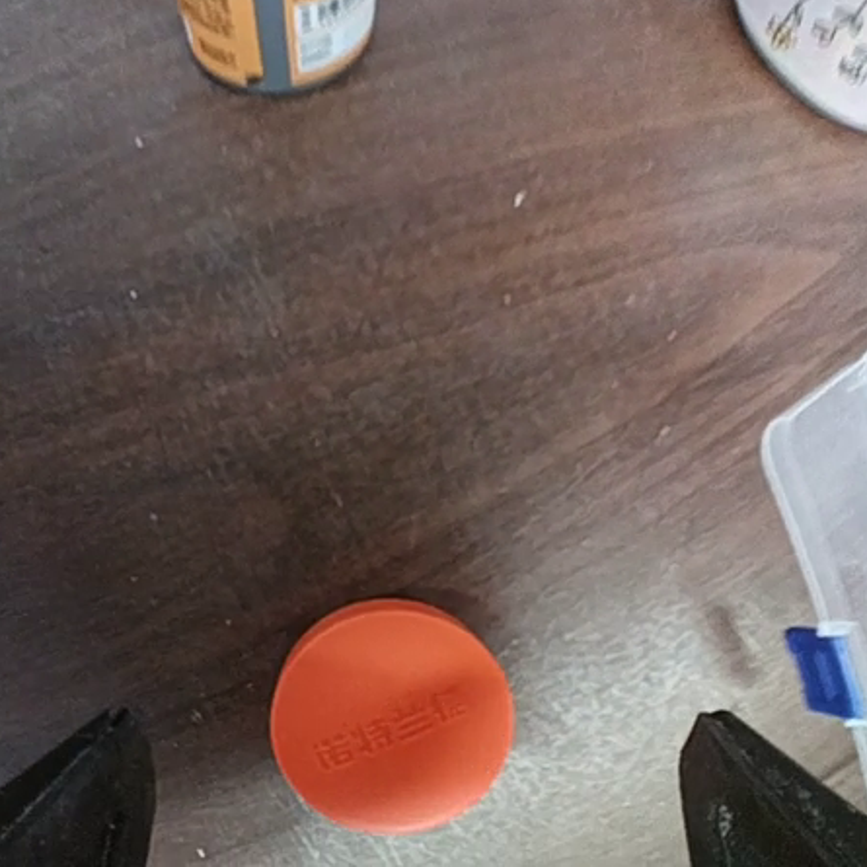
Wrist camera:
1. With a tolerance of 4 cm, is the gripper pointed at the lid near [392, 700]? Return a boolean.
true
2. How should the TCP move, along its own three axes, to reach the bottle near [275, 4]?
left by 3.3 cm, then up by 12.0 cm, then forward by 8.9 cm
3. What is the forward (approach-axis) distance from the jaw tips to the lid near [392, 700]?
around 2.8 cm
